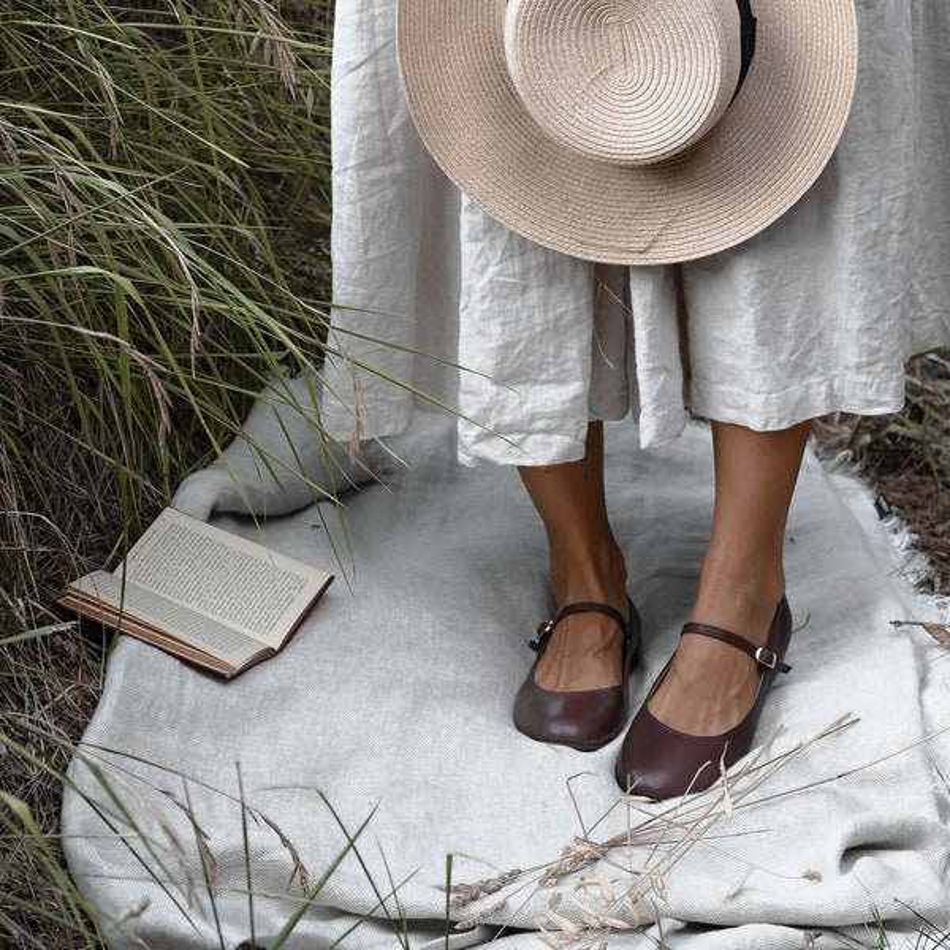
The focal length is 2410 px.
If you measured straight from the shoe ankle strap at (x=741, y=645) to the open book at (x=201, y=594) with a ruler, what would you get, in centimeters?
Around 55.5 centimeters.
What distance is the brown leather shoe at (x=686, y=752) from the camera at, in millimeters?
Around 2332 millimeters.
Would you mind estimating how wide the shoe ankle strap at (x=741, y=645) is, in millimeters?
Around 11 millimeters.
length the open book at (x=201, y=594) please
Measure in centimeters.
Around 25.1 centimeters.
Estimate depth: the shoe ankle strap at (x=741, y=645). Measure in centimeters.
Around 238.8 centimeters.
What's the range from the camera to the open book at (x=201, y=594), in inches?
Around 97.5 inches.
